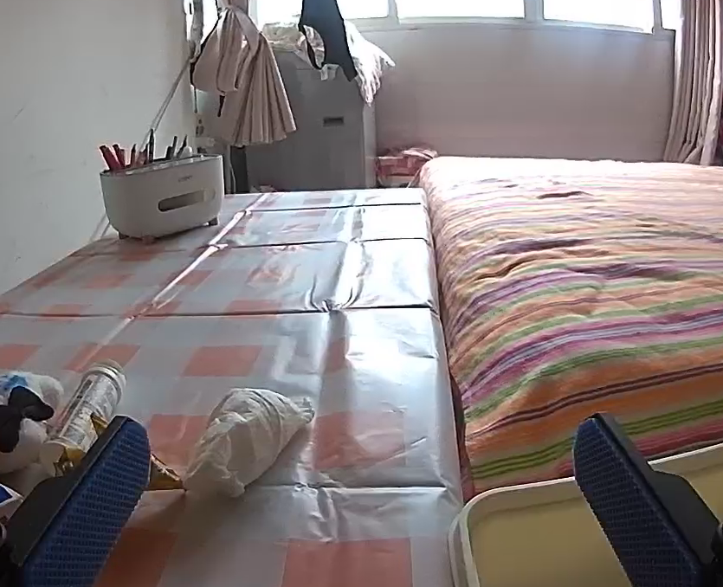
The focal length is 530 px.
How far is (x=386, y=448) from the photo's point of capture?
0.978 ft

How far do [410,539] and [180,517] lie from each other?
0.383ft

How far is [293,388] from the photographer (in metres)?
0.37

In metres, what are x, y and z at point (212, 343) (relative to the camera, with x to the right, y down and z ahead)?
(-0.129, 0.043, 0.448)

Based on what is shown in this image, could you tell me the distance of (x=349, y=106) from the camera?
2156 millimetres

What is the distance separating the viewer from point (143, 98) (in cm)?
136.5

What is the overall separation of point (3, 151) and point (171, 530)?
0.90 meters

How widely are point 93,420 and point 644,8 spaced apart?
324.1 cm

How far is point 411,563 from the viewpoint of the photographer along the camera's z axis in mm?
215

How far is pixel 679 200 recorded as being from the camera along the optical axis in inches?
36.29

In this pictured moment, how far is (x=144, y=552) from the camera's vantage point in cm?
22.1

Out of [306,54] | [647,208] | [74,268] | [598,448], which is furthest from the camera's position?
[306,54]

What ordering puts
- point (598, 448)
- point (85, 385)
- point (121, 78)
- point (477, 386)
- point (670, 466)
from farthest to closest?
1. point (121, 78)
2. point (477, 386)
3. point (85, 385)
4. point (670, 466)
5. point (598, 448)

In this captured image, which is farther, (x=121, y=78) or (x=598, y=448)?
(x=121, y=78)

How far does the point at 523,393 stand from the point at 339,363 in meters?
0.14

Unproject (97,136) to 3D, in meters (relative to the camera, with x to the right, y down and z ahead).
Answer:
(-0.643, -0.378, 1.144)

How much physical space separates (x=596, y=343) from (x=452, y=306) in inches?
9.00

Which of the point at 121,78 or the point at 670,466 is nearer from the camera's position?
the point at 670,466

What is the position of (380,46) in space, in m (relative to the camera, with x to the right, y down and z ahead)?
(0.101, -1.295, 2.589)

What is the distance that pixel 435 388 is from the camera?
36.3 centimetres

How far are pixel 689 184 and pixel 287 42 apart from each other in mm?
1594

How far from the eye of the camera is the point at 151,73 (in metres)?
1.40

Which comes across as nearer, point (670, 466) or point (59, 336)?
point (670, 466)
